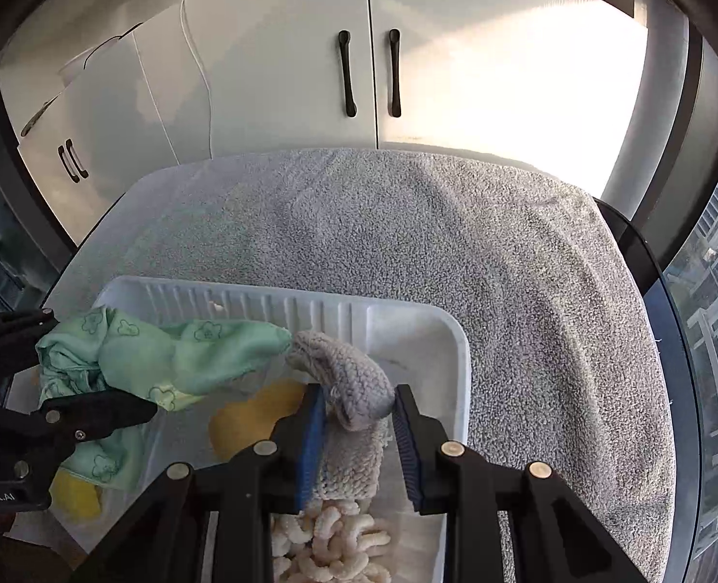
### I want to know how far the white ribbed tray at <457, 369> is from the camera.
12.5 cm

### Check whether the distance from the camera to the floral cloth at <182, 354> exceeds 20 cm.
no

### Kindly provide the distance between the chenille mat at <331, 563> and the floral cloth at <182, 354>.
10.1 cm

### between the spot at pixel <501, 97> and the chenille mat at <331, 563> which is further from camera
the spot at pixel <501, 97>

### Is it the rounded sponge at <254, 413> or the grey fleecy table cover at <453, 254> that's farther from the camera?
the grey fleecy table cover

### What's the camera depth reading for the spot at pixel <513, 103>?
30.1 cm

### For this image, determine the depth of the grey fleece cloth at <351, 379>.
10.5 cm

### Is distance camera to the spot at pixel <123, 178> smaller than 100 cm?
yes

